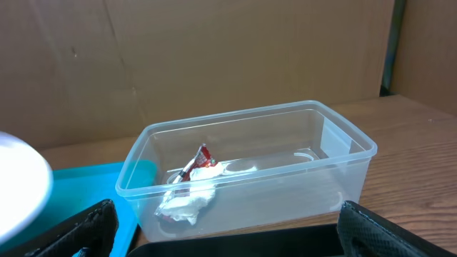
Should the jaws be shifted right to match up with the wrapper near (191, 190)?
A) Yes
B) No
B)
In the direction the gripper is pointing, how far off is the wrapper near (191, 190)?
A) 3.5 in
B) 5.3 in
B)
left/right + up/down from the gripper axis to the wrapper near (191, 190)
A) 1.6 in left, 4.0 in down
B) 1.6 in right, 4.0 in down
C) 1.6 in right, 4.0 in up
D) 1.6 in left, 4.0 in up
A)
